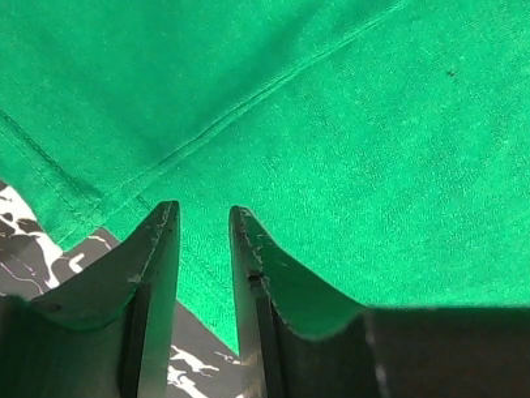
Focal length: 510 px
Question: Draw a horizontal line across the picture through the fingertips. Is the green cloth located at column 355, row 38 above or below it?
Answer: above

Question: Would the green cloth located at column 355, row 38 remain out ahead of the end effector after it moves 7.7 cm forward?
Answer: no

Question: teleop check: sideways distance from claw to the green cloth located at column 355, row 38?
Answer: right by 43 mm

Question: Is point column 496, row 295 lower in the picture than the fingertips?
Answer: yes

